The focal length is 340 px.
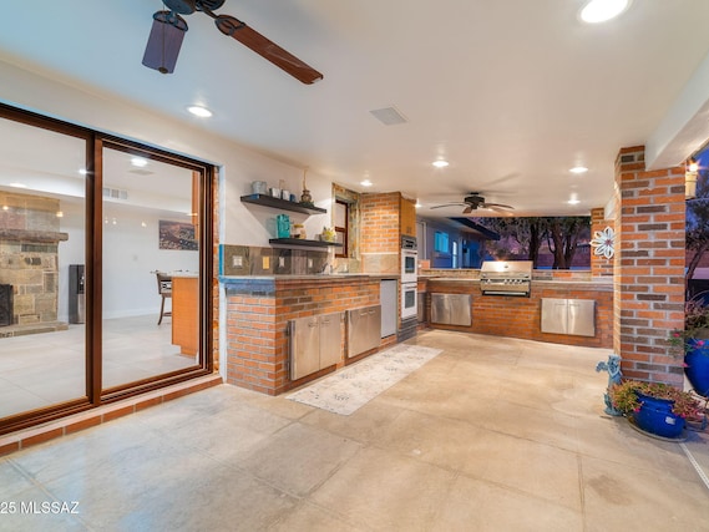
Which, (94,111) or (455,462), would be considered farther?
(94,111)

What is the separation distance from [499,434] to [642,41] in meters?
2.47

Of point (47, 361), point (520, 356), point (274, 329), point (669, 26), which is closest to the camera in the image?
point (669, 26)

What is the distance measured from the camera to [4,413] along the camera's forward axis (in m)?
2.54

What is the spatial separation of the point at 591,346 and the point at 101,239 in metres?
6.15

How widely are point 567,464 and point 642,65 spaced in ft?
7.80

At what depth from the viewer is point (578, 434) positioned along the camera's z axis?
2.34 m

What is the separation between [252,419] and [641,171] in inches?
155

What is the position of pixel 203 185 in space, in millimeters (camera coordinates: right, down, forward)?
(-1492, -805, 3443)

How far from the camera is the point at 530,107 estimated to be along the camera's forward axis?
2.48m

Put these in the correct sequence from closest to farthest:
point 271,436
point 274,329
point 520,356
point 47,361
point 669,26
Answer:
point 669,26
point 271,436
point 274,329
point 47,361
point 520,356

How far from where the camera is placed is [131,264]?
6507mm

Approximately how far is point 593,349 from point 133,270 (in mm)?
7883

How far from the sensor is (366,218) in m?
5.58

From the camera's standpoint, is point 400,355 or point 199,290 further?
point 400,355

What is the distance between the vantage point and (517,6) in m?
1.50

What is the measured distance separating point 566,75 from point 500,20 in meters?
0.75

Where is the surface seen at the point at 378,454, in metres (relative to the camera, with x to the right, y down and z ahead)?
(0.15, 1.17, 2.11)

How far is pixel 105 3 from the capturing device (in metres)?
1.62

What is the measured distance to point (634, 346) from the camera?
2.85 m

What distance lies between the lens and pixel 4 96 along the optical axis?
217cm

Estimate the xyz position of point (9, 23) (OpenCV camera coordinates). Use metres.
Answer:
(-1.74, -1.23, 1.79)

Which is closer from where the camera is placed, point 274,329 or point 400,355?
point 274,329
